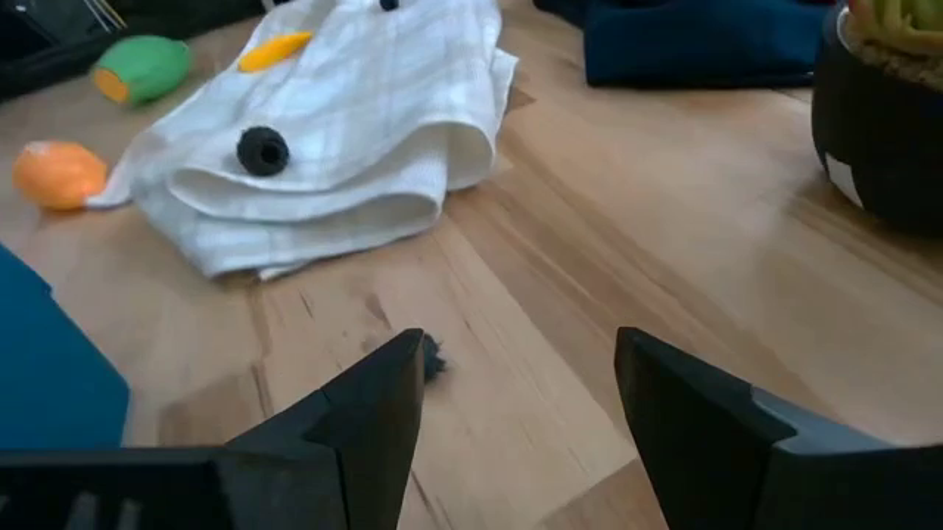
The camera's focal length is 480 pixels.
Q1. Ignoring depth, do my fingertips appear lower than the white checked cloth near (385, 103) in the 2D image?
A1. Yes.

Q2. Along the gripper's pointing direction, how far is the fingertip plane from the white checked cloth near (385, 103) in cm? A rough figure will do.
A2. Approximately 18 cm.

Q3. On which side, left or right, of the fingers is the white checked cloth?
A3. Pretty sure it's left.

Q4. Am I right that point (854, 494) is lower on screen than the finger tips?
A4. Yes.

